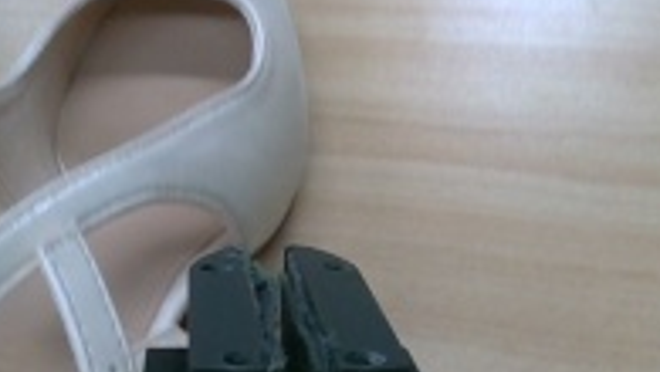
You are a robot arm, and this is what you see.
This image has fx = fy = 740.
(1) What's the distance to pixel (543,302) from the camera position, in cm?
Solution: approximately 18.7 cm
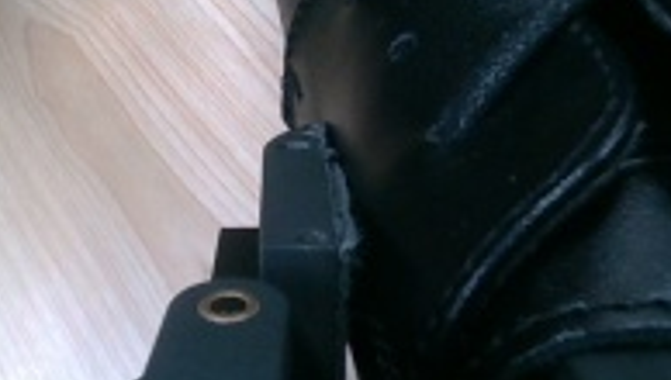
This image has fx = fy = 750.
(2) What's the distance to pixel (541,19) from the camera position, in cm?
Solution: approximately 8.5 cm
